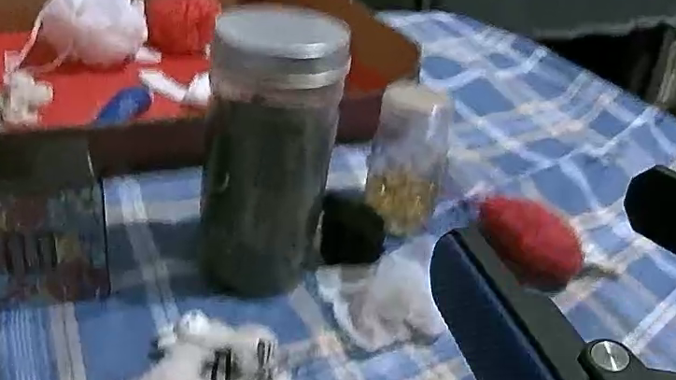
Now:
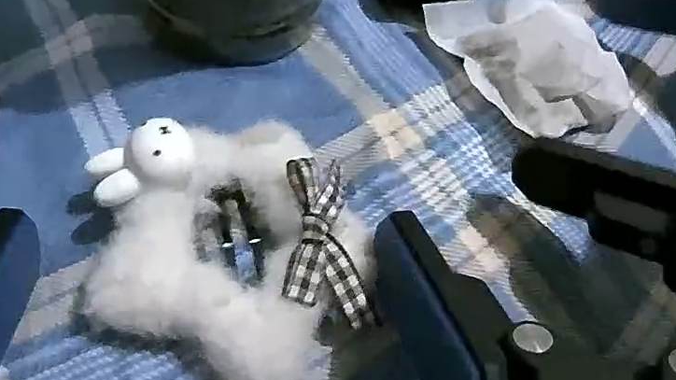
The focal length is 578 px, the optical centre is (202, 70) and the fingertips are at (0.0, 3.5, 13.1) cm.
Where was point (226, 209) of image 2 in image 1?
[219, 359]
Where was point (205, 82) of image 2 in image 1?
[228, 302]
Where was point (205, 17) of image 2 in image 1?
[234, 268]
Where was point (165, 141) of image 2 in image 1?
[194, 320]
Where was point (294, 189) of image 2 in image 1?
[258, 354]
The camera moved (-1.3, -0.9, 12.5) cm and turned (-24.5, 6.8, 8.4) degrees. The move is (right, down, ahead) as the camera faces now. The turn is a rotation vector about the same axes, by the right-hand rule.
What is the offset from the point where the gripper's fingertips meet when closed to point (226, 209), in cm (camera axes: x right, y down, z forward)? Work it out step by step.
Match in image 1: (219, 359)
Lens distortion: too large to triangulate
Depth by eye ≈ 11.7 cm
Right of the camera = (x - centre x) × depth / focal length = (226 - 202) × 11.7 / 578 = 0.5 cm
Down from the camera = (y - centre y) × depth / focal length = (209 - 70) × 11.7 / 578 = 2.8 cm
Offset = (right, down, depth) - fingertips = (0.5, 2.8, 11.7) - (0.0, 3.5, 13.1) = (0.5, -0.7, -1.4) cm
Between the fingers? yes
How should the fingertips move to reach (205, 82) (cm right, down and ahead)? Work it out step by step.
Match in image 1: (228, 302)
Lens distortion: too large to triangulate
Depth by eye ≈ 15.4 cm
Right of the camera = (x - centre x) × depth / focal length = (205 - 202) × 15.4 / 578 = 0.1 cm
Down from the camera = (y - centre y) × depth / focal length = (82 - 70) × 15.4 / 578 = 0.3 cm
Offset = (right, down, depth) - fingertips = (0.1, 0.3, 15.4) - (0.0, 3.5, 13.1) = (0.1, -3.2, 2.3) cm
Between the fingers? no
